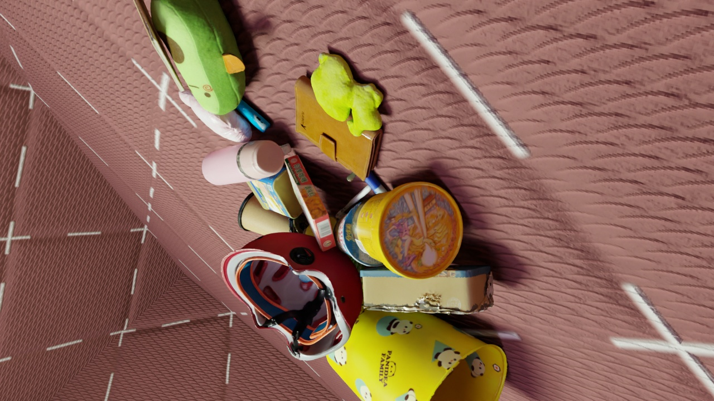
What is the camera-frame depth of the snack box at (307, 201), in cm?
82.5
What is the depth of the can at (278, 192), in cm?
95.1
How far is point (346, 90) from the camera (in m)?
0.587
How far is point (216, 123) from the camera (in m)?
0.849
